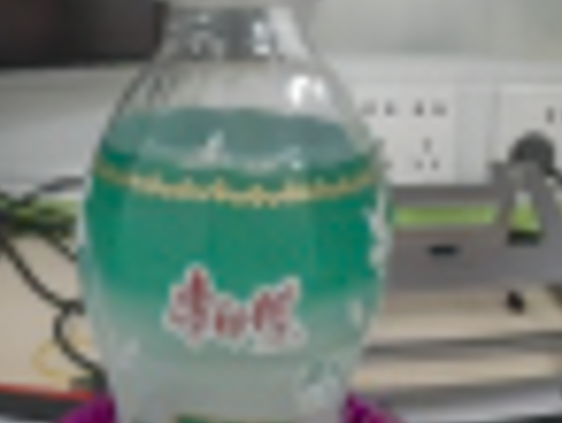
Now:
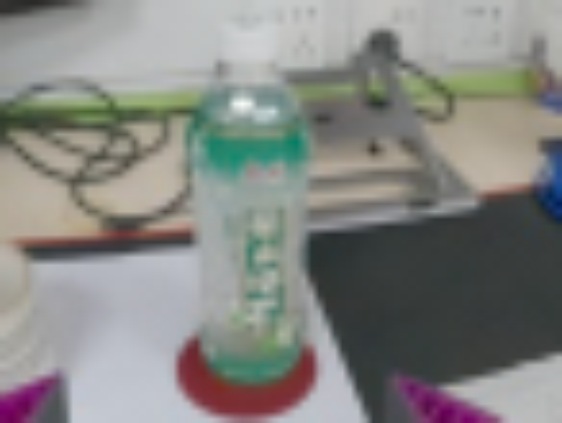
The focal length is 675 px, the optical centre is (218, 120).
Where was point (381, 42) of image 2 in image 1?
[530, 150]
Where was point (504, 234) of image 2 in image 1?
out of view
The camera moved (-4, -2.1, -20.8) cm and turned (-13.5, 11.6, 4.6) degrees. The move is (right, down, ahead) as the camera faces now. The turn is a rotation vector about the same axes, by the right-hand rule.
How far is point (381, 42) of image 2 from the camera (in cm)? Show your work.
Same point in image 1: (530, 150)
Lens distortion: too large to triangulate
Depth ≈ 71.2 cm
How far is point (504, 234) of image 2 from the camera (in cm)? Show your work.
Same point in image 1: out of view, so can't triangulate
Depth ≈ 51.7 cm
